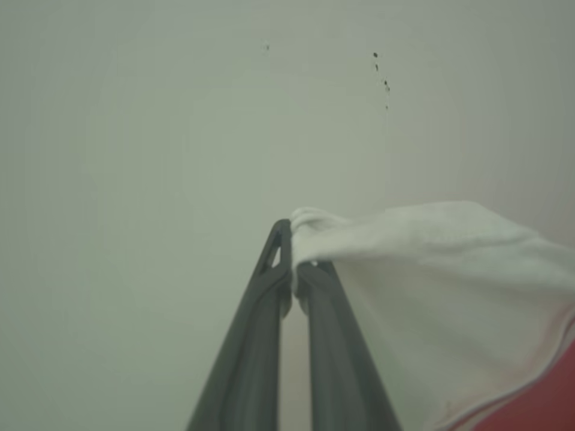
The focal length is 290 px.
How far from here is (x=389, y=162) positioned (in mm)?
237

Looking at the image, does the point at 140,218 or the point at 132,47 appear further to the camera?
the point at 132,47

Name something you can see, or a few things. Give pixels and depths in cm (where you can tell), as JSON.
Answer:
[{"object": "garment", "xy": [464, 287]}, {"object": "pale wall", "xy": [105, 150], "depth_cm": 32.0}]

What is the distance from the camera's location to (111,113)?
0.332 metres

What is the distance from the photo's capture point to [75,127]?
32.9cm

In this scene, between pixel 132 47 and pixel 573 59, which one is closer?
pixel 573 59

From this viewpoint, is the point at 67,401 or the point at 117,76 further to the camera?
the point at 117,76

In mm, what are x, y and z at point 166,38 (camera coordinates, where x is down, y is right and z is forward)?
(-206, -140, 340)

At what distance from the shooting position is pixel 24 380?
0.812 feet

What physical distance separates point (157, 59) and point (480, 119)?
34.4cm

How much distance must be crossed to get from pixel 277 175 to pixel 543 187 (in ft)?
0.757

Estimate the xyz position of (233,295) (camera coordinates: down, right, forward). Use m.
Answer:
(0.064, -0.043, 0.242)

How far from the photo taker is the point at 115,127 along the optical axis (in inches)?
12.90

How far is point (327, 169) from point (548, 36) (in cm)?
25.1

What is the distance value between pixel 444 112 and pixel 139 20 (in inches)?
13.72

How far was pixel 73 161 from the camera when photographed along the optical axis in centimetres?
31.8

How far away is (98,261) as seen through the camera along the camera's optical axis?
0.244m

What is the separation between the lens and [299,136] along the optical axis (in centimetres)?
25.6
